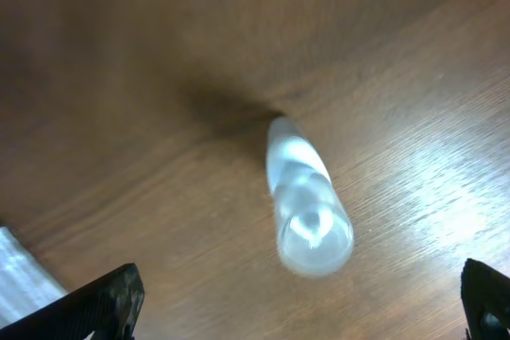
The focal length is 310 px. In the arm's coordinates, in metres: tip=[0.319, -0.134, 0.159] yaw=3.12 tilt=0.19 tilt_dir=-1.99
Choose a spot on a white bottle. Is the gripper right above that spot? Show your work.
White bottle: at (314, 231)
Spot straight below the gripper: (284, 237)
Offset right in the picture: about 0.012 m
Offset up in the picture: about 0.002 m
Picture right, in the arm's axes = (cos(yaw), sin(yaw)) = (cos(3.12), sin(3.12)) = (-1.000, 0.022)
Picture up, in the arm's axes = (-sin(yaw), cos(yaw)) = (-0.022, -1.000)
Move = offset right * picture right + offset up * picture up = 0.012 * (-1.000, 0.022) + 0.002 * (-0.022, -1.000) = (-0.012, -0.002) m
New position = tip + move = (0.319, -0.134) + (-0.012, -0.002) = (0.307, -0.136) m
Length of the move = sqrt((-0.012)^2 + (-0.002)^2) = 0.012 m
Lined up (within 0.02 m)? 0.012 < 0.02, so yes
